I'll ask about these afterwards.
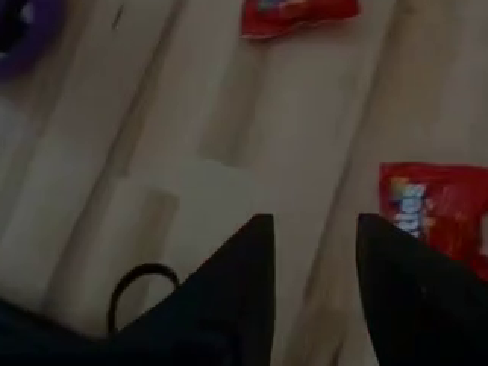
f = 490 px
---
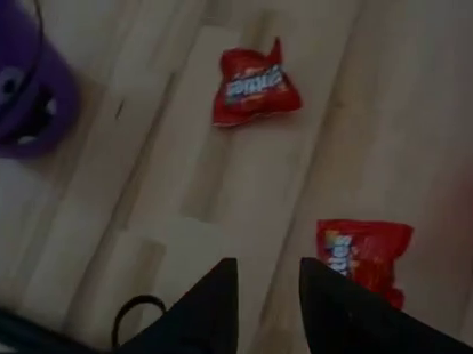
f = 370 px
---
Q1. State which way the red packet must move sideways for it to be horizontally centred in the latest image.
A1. left

